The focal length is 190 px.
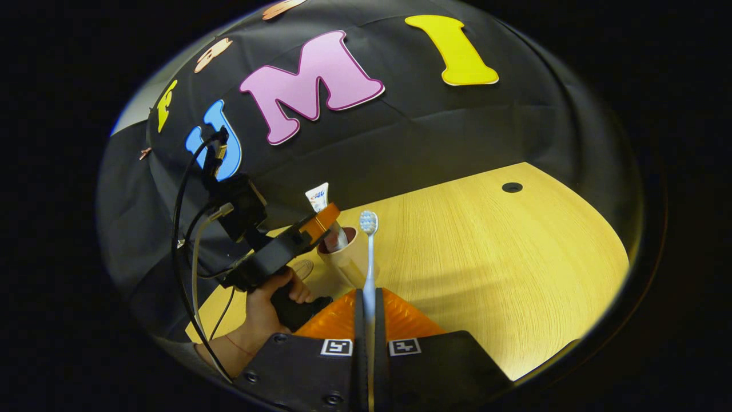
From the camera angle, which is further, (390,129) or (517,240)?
(390,129)

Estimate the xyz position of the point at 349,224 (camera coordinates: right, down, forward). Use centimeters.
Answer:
(-5.2, 4.5, 53.2)

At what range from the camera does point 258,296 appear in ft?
0.479

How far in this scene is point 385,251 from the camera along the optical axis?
1.166ft

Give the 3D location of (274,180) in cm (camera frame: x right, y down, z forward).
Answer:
(-31.2, -11.6, 55.8)

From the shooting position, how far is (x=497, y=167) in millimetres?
429

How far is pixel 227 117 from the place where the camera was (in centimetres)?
38.7

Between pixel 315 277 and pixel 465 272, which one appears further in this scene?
pixel 315 277

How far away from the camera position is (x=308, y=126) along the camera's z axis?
421mm

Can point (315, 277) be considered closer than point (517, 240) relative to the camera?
No

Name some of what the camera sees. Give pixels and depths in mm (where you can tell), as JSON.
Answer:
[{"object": "toothbrush", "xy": [369, 257]}, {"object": "cup", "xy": [343, 260], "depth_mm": 226}]

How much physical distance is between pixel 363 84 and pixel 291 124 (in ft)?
0.725

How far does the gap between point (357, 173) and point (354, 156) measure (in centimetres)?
6.2

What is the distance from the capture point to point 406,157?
0.465 m

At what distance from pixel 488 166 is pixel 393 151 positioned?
0.935 ft

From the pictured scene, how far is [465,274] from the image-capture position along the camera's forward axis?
219 millimetres

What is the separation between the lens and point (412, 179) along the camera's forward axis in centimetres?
51.6

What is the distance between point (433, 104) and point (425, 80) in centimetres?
7.2
